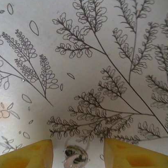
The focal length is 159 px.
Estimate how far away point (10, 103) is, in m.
0.087
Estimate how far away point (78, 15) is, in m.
0.075
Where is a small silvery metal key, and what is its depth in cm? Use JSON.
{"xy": [73, 164], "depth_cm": 10.3}
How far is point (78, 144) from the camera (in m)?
0.098
